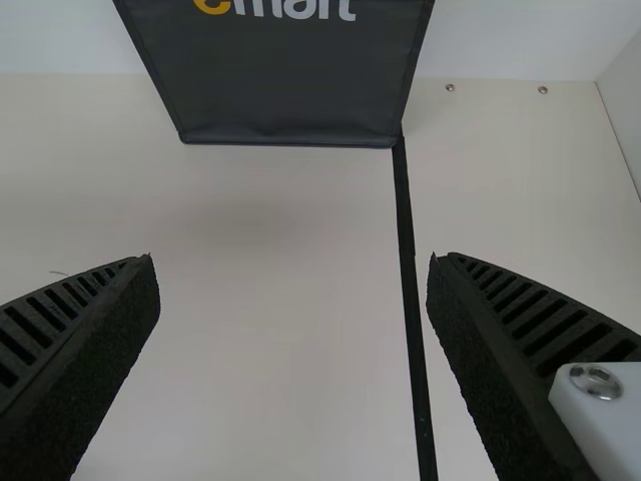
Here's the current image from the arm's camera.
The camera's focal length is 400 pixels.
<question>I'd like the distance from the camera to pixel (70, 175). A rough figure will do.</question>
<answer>20 inches</answer>
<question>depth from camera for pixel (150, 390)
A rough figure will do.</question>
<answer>16 inches</answer>
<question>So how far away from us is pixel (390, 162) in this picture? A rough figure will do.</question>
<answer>21 inches</answer>
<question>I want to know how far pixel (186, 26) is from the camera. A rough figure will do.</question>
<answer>15 inches</answer>
